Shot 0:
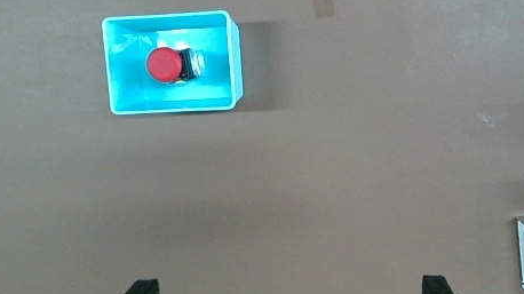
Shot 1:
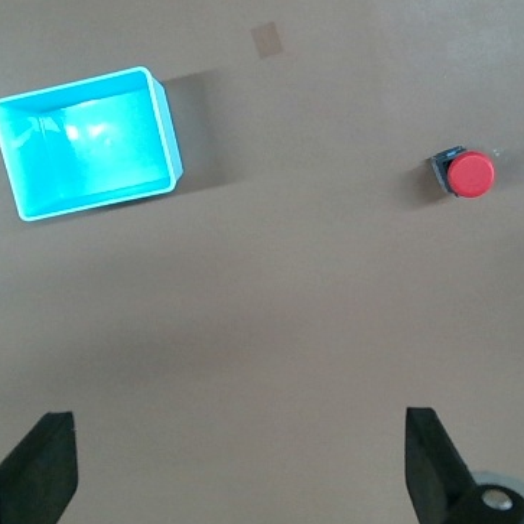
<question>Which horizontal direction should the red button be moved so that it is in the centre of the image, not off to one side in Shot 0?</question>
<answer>right</answer>
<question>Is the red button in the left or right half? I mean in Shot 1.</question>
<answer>right</answer>
